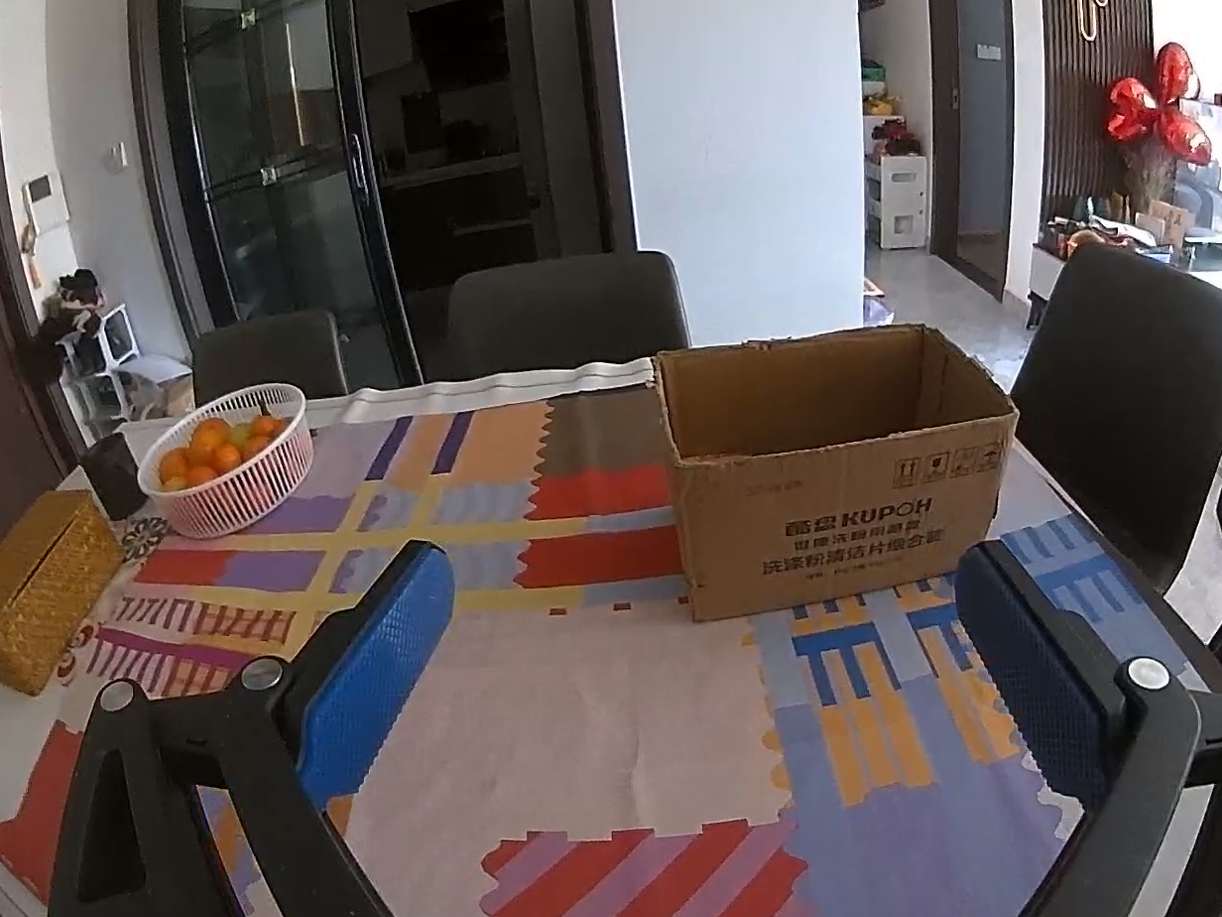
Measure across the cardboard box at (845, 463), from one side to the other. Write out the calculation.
Physical size ≈ 20.3 cm
Edge pixels: (828, 334), (862, 591)
Apparent size = √((862 - 828)² + (591 - 334)²) = 259 px
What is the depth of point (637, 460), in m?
0.615
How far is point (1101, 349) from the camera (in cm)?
77.1
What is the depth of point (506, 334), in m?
0.903
